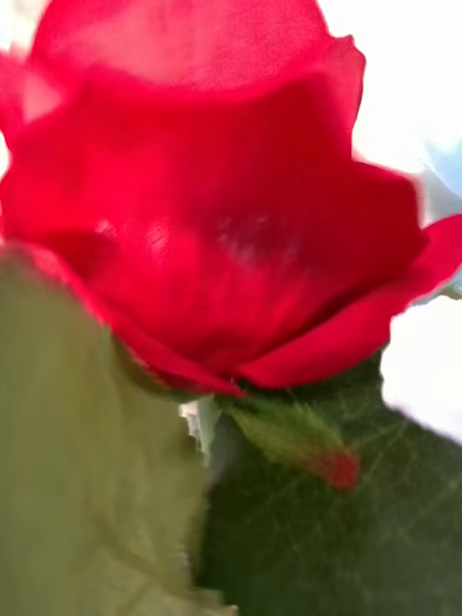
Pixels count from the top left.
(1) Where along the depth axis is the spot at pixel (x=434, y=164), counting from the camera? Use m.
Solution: Its depth is about 0.105 m.
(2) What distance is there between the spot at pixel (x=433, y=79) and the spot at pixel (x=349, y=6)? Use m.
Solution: Looks like 0.034 m.
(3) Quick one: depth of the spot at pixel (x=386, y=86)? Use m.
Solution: About 0.109 m.
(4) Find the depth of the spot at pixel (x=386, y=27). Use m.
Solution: Roughly 0.110 m.
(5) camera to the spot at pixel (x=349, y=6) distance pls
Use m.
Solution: Depth: 0.112 m.
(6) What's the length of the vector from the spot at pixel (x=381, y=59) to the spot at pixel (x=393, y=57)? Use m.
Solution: I'd say 0.003 m.
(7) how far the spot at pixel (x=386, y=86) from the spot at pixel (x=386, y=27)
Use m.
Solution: Estimated: 0.018 m.
